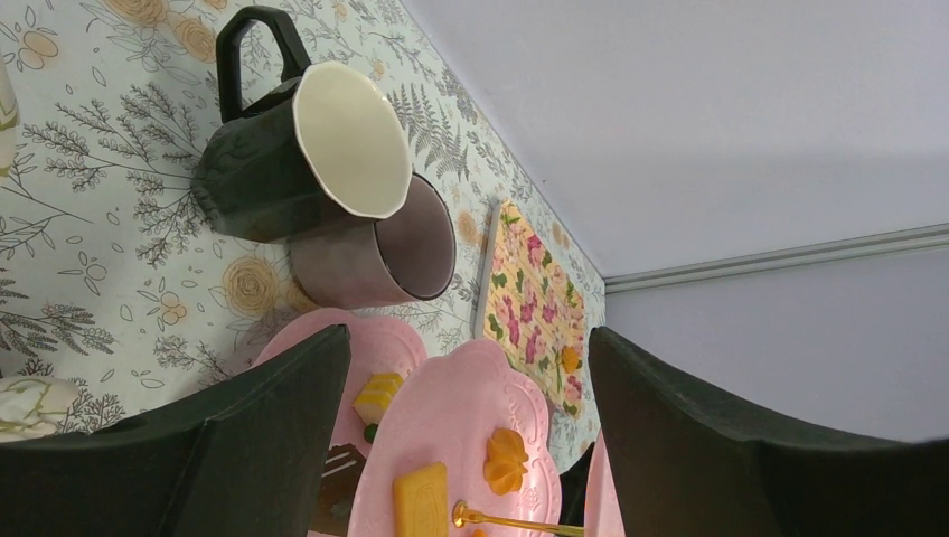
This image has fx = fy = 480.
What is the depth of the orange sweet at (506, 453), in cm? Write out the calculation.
Real size ≈ 4.0 cm
Edge pixels: (502, 494), (509, 429)
Size in pixels = √((509 − 502)² + (494 − 429)²) = 65 px
Depth = focal length × real size / size in pixels = 480 × 4.0 / 65 = 29.5 cm
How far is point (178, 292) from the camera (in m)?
0.27
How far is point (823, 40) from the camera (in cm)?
53.4
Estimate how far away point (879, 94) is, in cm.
59.1
